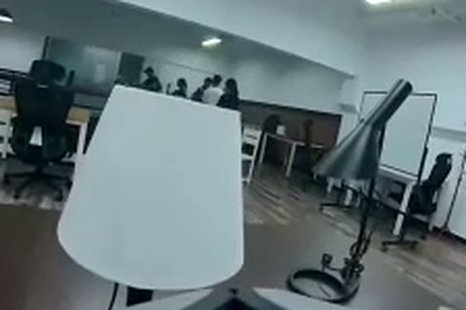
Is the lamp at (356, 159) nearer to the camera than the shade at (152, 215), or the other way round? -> The shade.
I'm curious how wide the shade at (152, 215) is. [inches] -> 7 inches.
